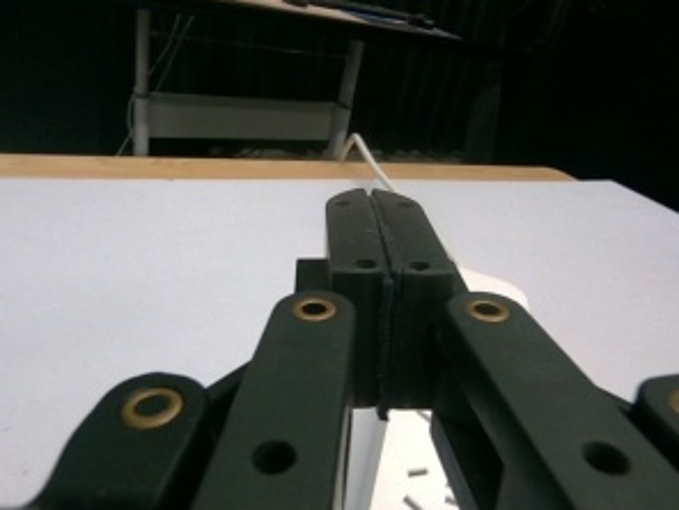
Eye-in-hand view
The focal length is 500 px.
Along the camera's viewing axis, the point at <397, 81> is 2334 millimeters out.
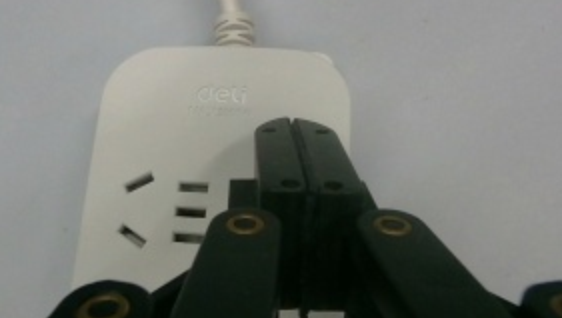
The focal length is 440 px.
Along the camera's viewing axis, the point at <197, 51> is 123 millimeters out.
